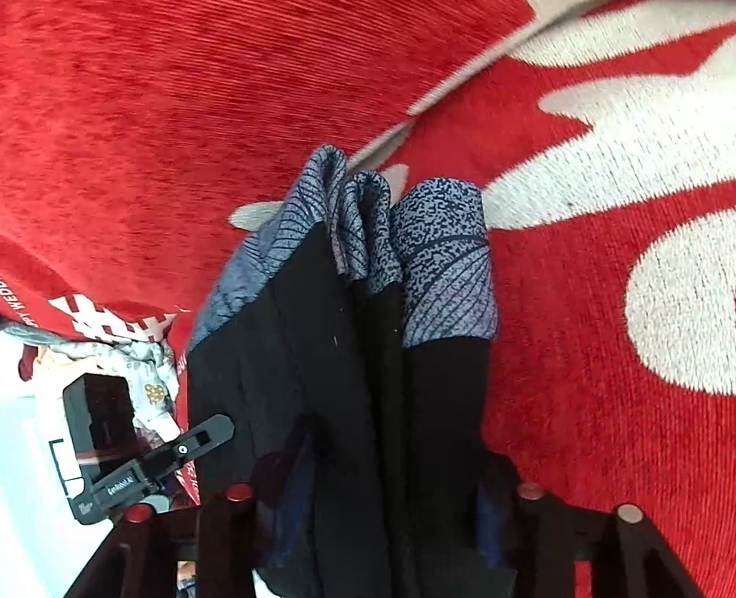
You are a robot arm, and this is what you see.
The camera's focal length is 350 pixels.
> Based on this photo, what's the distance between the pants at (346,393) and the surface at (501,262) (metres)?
0.080
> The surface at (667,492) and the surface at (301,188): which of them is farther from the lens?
surface at (301,188)
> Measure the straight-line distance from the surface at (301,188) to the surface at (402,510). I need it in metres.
0.134
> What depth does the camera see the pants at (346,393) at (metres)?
0.125
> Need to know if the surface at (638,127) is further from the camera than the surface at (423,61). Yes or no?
No
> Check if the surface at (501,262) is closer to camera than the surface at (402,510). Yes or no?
No
